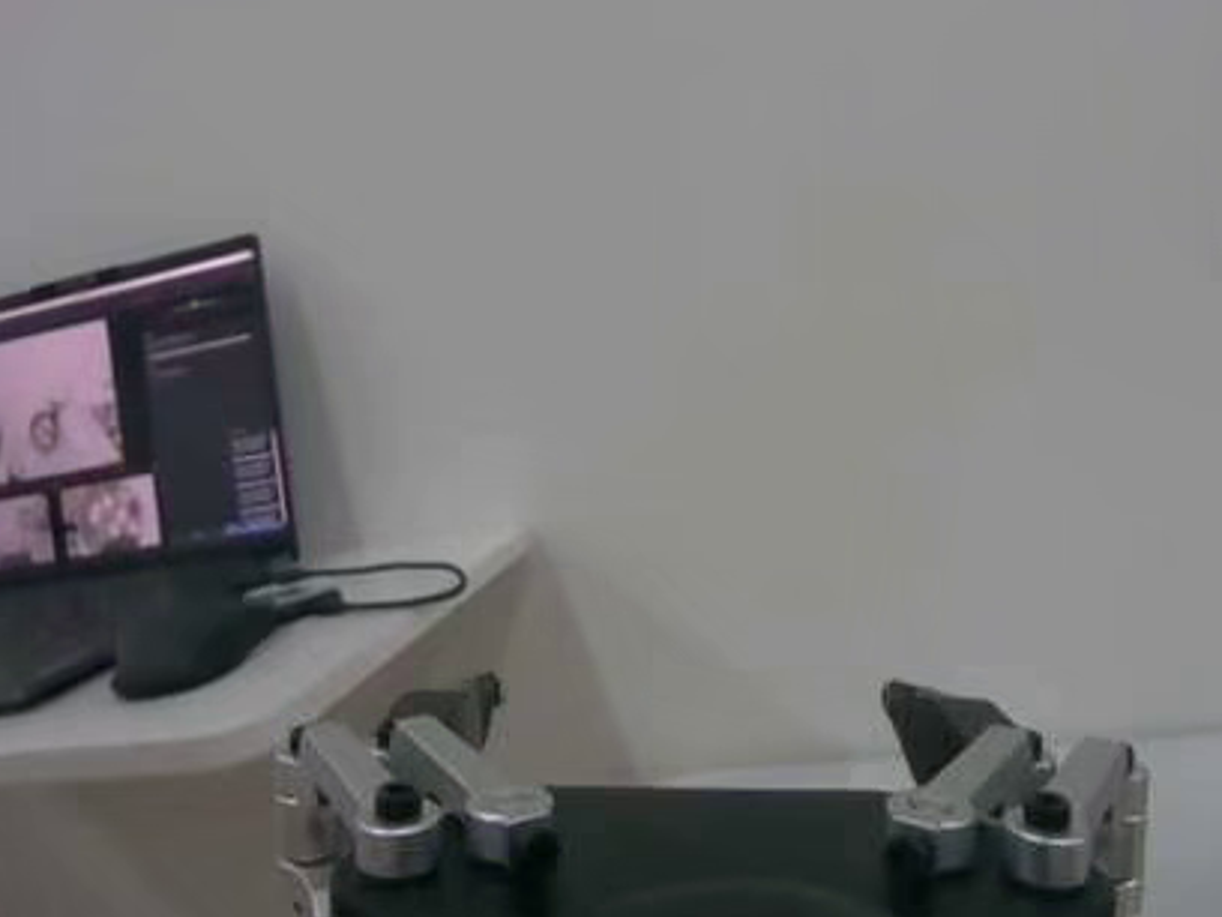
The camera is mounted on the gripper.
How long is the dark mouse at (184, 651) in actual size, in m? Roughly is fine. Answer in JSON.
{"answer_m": 0.09}

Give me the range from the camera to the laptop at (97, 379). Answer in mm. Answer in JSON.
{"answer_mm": 807}

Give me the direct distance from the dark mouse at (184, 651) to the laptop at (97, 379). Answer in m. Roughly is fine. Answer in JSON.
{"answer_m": 0.40}

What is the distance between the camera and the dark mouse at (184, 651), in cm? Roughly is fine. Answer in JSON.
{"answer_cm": 51}

